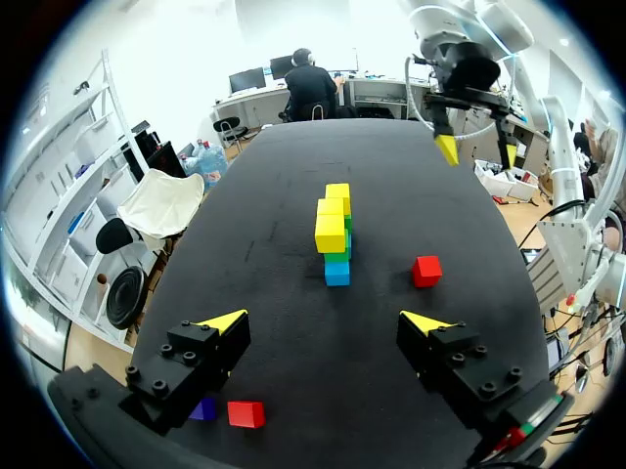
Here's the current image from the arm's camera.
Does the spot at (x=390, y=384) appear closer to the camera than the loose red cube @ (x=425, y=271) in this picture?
Yep

